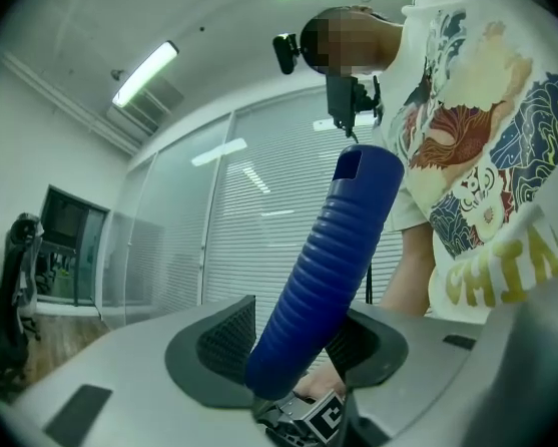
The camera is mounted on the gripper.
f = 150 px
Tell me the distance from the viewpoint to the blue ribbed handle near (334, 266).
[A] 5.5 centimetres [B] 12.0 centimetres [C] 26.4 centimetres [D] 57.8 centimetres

A

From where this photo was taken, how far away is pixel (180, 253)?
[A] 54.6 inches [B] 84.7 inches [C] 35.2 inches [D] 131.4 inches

C

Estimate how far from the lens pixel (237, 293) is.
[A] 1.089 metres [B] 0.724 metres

B

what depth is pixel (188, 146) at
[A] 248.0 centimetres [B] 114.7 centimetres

B

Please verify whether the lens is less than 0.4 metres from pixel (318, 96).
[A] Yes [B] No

B

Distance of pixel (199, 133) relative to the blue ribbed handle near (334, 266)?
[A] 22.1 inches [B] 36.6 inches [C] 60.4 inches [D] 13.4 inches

C

